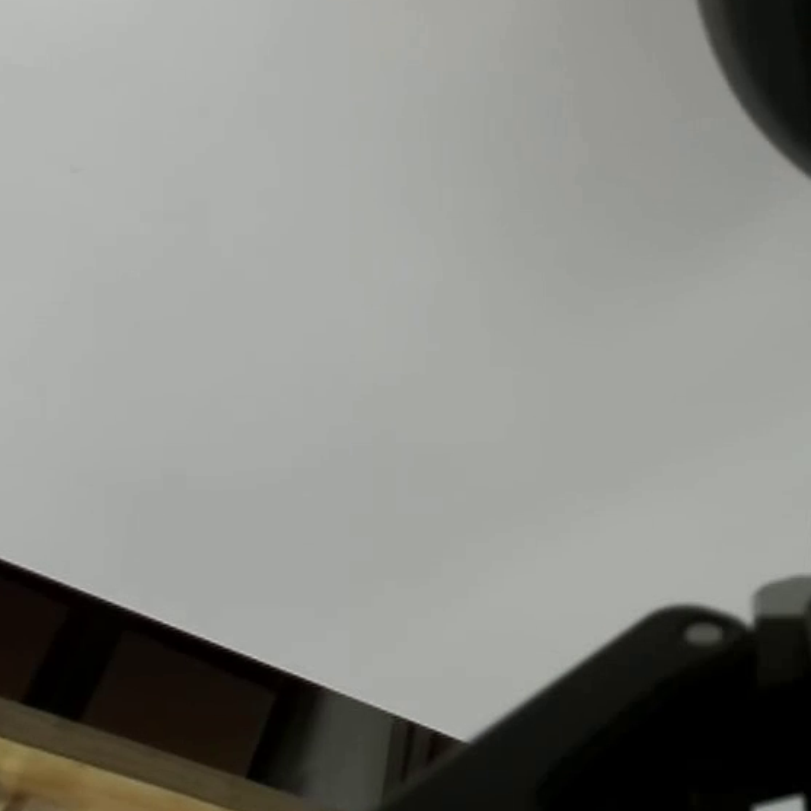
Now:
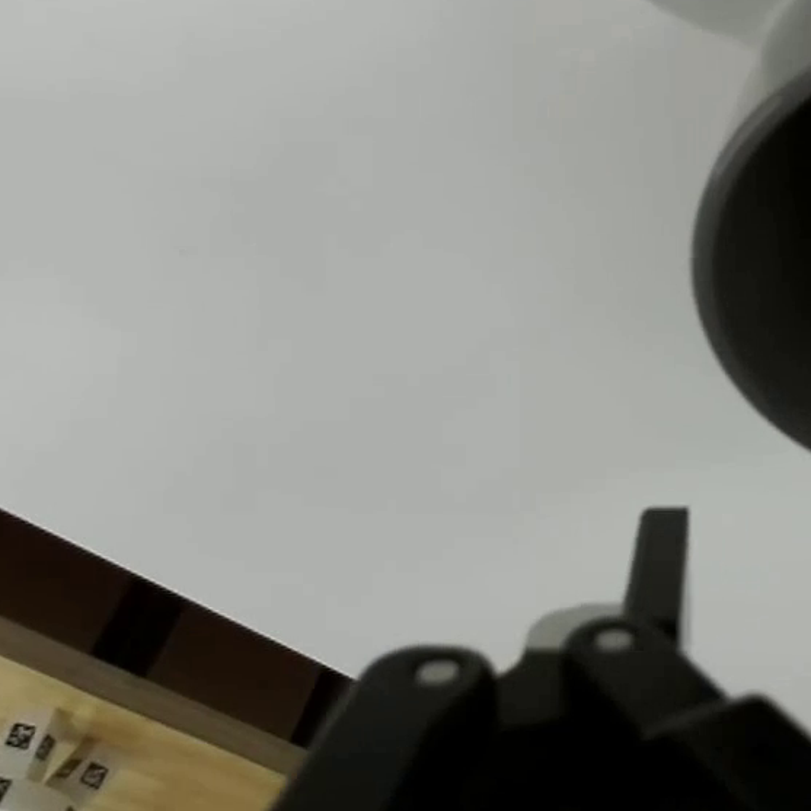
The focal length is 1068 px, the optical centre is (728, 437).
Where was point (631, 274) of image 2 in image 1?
[576, 143]
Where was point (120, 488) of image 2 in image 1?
[27, 474]
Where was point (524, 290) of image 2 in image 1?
[460, 175]
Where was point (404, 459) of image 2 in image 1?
[340, 401]
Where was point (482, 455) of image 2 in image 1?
[426, 386]
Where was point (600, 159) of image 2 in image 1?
out of view
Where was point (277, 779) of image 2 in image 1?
out of view
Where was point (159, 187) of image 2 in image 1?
[40, 84]
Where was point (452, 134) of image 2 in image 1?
out of view
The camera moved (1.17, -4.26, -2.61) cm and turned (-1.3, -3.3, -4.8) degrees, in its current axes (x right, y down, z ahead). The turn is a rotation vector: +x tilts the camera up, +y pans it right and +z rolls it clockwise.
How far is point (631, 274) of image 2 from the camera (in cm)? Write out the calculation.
Same point in image 1: (576, 143)
Lens distortion: small
With the camera's turn undone = (576, 143) rotated by (1.3, 3.3, 4.8) degrees = (664, 109)
Disparity in y = 109 − 274 = -165 px
Pixels from centre = 109 − 437 = -328 px
Depth = (focal length × move down − pixels from centre × move ahead) / disparity = (1068 × (-4.26) − (-328) × (-2.61)) / (-165) = (-4549.68 − 856.08) / (-165) = -5405.76 / (-165) = 32.8 cm
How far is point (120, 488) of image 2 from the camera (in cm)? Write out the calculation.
Same point in image 1: (27, 474)
Lens distortion: small
With the camera's turn undone = (27, 474) rotated by (1.3, 3.3, 4.8) degrees = (112, 395)
Disparity in y = 395 − 488 = -93 px
Pixels from centre = 395 − 437 = -42 px
Depth = (focal length × move down − pixels from centre × move ahead) / disparity = (1068 × (-4.26) − (-42) × (-2.61)) / (-93) = (-4549.68 − 109.62) / (-93) = -4659.3 / (-93) = 50.1 cm
